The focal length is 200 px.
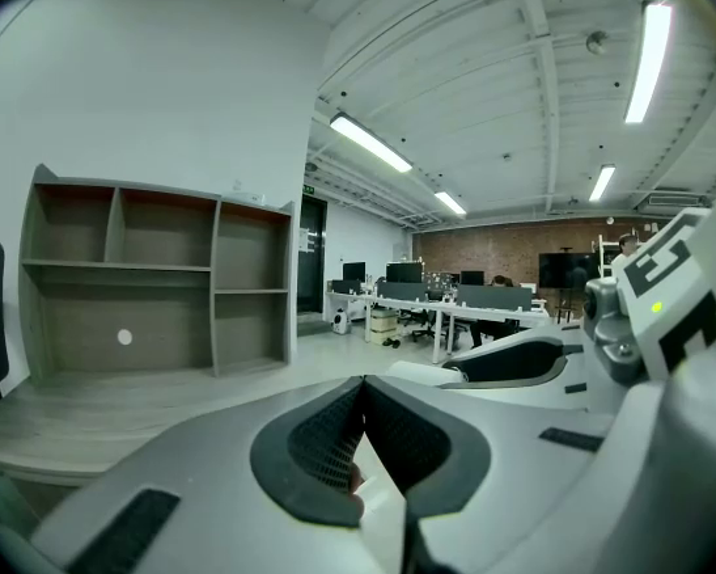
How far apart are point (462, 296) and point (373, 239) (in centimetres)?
307.6

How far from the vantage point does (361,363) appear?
7.865 feet

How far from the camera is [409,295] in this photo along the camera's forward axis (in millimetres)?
2634

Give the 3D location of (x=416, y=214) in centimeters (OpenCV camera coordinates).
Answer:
(139.0, -171.0, 438.3)

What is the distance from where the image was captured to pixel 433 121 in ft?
5.83

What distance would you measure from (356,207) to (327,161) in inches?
76.86

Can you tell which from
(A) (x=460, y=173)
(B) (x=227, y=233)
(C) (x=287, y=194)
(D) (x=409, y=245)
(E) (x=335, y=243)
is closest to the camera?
(B) (x=227, y=233)

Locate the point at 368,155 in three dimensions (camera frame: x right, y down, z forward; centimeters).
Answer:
(15.5, -191.0, 253.8)

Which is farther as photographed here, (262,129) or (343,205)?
(343,205)

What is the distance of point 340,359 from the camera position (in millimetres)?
2495

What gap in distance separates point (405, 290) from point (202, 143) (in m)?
2.55

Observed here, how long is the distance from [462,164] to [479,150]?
41.7cm

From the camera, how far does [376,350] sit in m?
2.86

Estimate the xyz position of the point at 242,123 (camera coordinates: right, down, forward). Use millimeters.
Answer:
(-463, -654, 585)

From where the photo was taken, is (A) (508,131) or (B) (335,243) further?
(B) (335,243)

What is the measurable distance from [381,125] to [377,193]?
1.62 meters

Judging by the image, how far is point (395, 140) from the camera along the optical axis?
2.21 m

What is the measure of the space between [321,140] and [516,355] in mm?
2903

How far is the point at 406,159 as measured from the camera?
2.06 metres

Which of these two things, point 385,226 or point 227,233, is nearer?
point 227,233

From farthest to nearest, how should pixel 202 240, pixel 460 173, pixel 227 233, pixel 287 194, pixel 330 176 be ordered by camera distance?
pixel 330 176 → pixel 460 173 → pixel 287 194 → pixel 227 233 → pixel 202 240

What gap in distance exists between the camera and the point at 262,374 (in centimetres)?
59.5

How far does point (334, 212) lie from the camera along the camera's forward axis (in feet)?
13.27
